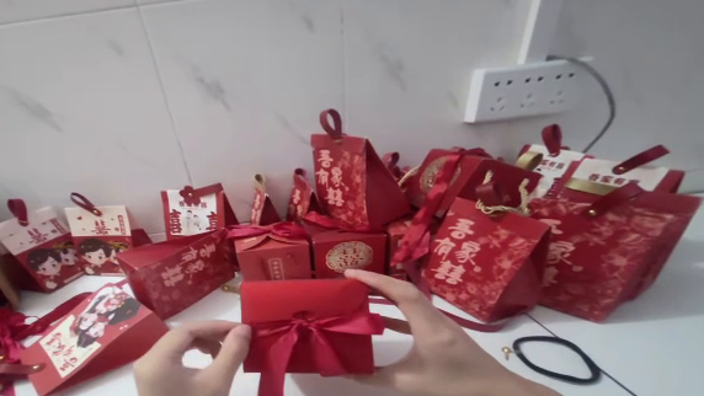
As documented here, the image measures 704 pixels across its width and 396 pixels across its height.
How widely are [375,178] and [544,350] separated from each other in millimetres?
281

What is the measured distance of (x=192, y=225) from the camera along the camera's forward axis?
1.791ft

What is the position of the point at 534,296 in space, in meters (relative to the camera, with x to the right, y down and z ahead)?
(0.186, 0.140, 0.450)

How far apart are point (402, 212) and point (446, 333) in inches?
11.04

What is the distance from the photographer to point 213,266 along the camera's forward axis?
19.12 inches

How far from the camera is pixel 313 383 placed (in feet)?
1.062

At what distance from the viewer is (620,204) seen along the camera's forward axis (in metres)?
0.433

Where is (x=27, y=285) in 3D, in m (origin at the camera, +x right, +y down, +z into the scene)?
(-0.473, 0.159, 0.456)

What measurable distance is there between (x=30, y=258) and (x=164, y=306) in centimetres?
25.4

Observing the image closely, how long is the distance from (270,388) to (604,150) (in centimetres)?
70.6

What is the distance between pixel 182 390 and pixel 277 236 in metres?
0.300

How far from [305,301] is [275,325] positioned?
30mm

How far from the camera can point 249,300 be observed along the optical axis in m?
0.257

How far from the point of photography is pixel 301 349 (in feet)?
0.807

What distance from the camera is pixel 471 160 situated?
48.5 cm

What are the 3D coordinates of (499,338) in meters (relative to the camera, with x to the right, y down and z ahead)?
(0.144, 0.187, 0.406)

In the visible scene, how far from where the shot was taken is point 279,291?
0.262 meters

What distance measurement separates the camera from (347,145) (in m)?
0.487
